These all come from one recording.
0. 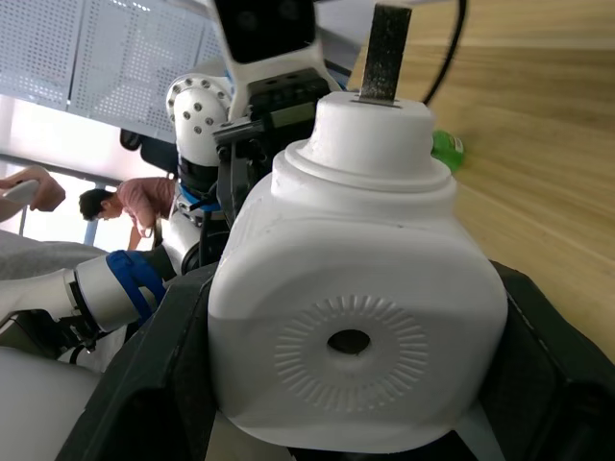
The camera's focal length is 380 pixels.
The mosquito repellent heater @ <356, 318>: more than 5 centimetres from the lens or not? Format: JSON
{"estimate": true}

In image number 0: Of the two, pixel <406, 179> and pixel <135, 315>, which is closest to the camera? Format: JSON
{"estimate": "pixel <406, 179>"}

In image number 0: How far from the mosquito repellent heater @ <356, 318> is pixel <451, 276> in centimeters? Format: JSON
{"estimate_cm": 1.8}

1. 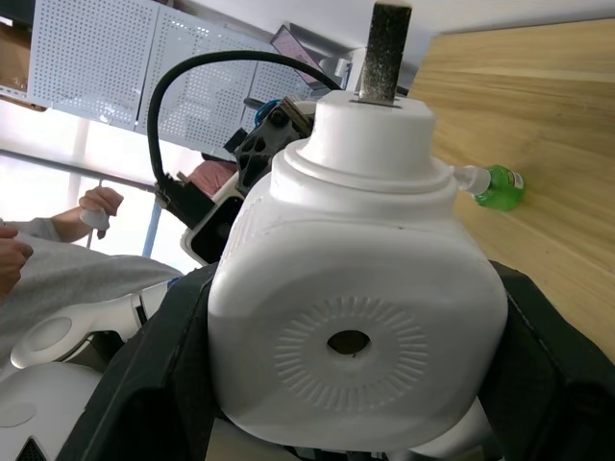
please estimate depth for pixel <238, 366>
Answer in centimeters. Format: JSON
{"estimate_cm": 7.2}

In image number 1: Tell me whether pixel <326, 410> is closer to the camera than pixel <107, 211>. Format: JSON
{"estimate": true}

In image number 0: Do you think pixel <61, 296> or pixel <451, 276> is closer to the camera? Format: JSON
{"estimate": "pixel <451, 276>"}

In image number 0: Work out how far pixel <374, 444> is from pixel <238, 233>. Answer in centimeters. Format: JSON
{"estimate_cm": 5.3}

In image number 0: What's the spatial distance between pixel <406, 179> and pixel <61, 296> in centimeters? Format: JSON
{"estimate_cm": 32.6}

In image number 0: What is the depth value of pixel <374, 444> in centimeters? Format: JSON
{"estimate_cm": 7.9}

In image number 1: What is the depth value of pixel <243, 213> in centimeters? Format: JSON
{"estimate_cm": 8.2}

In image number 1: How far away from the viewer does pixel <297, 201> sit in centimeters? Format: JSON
{"estimate_cm": 6.9}

